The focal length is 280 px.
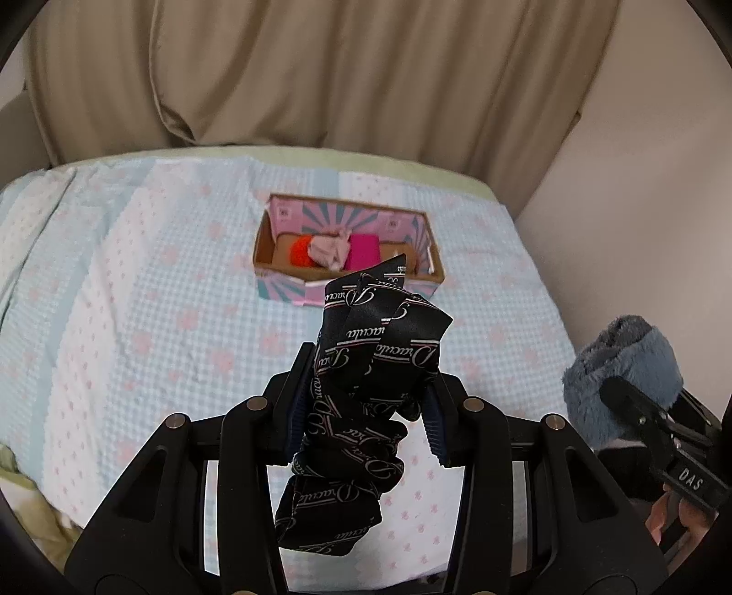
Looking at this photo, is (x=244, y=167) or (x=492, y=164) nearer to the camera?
(x=244, y=167)

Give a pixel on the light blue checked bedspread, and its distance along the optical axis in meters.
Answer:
(136, 320), 0.390 meters

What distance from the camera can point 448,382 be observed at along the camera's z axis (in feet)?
0.288

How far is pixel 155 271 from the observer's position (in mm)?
457

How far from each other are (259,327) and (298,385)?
406 millimetres

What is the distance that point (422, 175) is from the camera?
2.799 feet

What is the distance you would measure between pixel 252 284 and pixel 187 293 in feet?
0.430

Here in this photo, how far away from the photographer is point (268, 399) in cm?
7.7

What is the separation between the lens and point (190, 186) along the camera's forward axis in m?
0.609

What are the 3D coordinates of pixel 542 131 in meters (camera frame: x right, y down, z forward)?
(0.604, -0.516, 0.734)

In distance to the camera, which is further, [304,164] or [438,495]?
[304,164]

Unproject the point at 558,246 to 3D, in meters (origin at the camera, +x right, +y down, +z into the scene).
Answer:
(0.653, -0.117, 0.797)

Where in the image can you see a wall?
[641, 182]

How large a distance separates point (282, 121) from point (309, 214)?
1.448 ft

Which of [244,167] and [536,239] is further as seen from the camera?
[536,239]

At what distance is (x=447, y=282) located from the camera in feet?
1.982

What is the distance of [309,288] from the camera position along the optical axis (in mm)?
459

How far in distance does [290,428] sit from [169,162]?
909 mm

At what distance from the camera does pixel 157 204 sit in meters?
0.554

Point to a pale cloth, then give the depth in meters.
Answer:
(330,247), 0.504 meters

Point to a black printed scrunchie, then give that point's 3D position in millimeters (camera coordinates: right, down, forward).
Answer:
(366, 389), at (0, 37, 92)
